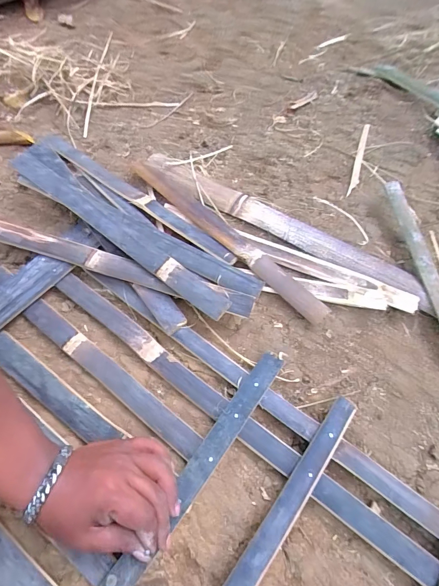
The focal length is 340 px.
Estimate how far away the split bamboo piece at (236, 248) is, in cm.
52.2
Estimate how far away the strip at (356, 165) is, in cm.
63.1
